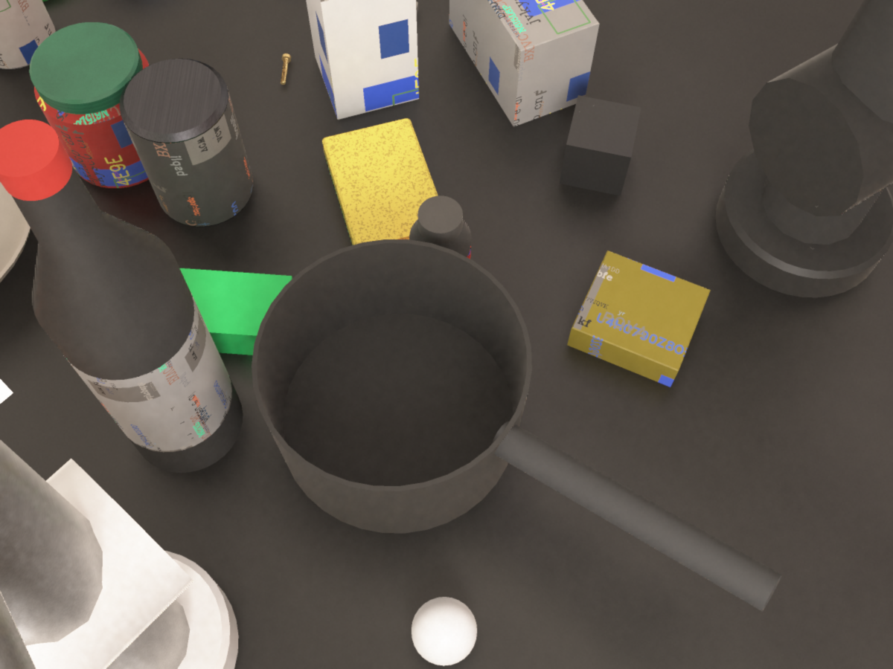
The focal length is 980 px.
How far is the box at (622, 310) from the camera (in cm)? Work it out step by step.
Physical size ≈ 7.8 cm
Opposite edges: (585, 296), (690, 338)
Size in the image = √((690 − 585)² + (338 − 296)²) = 113 px
Depth = focal length × physical size ÷ size in the image = 980 × 7.8 ÷ 113 = 67.6 cm
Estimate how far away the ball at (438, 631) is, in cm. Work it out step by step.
Physical size ≈ 3.8 cm
Opposite edges: (411, 631), (476, 631)
Size in the image = 476 − 411 = 65 px
Depth = focal length × physical size ÷ size in the image = 980 × 3.8 ÷ 65 = 57.3 cm
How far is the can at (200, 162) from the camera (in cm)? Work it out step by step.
Physical size ≈ 12.4 cm
Opposite edges: (157, 62), (225, 221)
Size in the image = √((225 − 157)² + (221 − 62)²) = 173 px
Depth = focal length × physical size ÷ size in the image = 980 × 12.4 ÷ 173 = 70.2 cm
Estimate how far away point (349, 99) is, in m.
0.78
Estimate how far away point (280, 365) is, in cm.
65.7
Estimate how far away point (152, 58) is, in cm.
83.0
